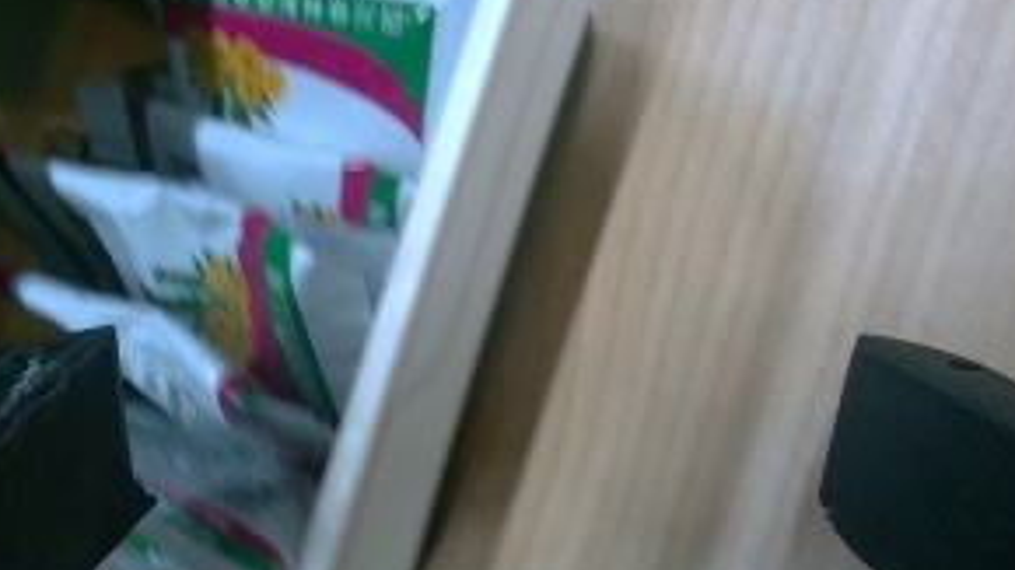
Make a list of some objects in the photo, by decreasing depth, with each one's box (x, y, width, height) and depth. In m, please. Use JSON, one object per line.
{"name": "white snack packet", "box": [144, 98, 269, 133], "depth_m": 0.141}
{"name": "white snack packet", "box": [46, 161, 325, 262], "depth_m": 0.121}

